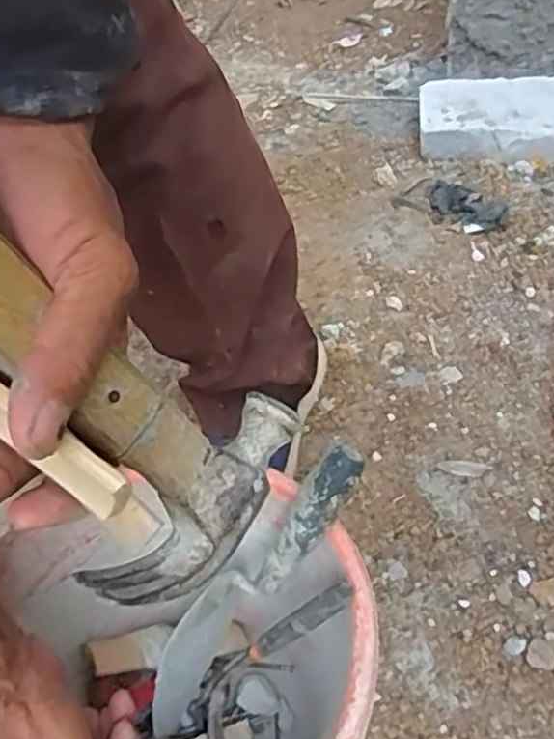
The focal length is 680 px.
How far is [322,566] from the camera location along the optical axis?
0.52 m

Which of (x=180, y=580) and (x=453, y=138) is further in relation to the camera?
(x=453, y=138)

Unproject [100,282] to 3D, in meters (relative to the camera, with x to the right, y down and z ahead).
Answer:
(-0.063, -0.032, 0.250)

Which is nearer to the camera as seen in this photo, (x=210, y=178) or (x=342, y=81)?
(x=210, y=178)

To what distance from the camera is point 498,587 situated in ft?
2.06

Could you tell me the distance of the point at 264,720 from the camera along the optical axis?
1.932 ft

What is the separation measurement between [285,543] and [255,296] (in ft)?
0.64

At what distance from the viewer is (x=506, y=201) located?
101.9cm

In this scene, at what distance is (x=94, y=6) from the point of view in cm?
26.6

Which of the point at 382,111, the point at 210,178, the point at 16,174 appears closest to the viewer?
the point at 16,174

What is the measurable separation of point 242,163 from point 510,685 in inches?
18.78

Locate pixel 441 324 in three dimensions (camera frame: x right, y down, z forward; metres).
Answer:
(0.213, -0.060, 0.855)

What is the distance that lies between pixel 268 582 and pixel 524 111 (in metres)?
0.96

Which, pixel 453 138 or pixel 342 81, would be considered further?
pixel 342 81

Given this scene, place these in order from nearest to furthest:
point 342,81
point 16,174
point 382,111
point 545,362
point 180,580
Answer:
1. point 16,174
2. point 180,580
3. point 545,362
4. point 382,111
5. point 342,81

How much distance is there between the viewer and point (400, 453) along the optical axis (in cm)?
74.8

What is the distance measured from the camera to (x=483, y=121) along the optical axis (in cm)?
111.0

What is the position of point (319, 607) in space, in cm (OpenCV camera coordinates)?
(3.0, 15.5, 46.9)

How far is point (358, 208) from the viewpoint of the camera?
1082 millimetres

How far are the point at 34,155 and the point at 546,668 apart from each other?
56.1 centimetres

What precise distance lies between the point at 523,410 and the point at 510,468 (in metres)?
0.09

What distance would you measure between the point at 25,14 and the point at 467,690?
581 mm

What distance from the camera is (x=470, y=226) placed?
0.99 m
